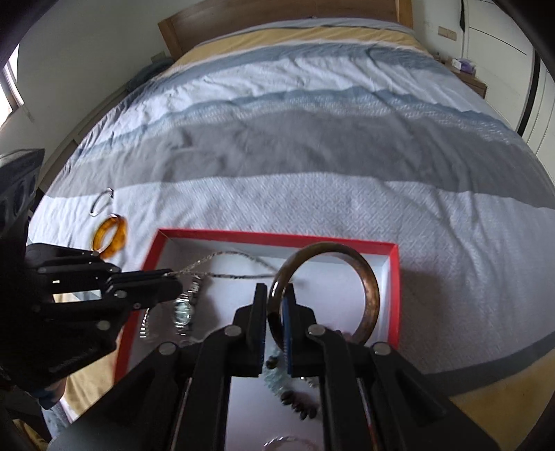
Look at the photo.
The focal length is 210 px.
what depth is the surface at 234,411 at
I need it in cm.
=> 12 centimetres
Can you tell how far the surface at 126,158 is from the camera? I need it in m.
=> 0.37 metres
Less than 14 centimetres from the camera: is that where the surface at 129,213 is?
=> no
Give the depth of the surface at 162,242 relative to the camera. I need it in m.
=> 0.19 metres
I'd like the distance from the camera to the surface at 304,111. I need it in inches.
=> 12 inches
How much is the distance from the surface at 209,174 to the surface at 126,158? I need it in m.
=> 0.29 metres
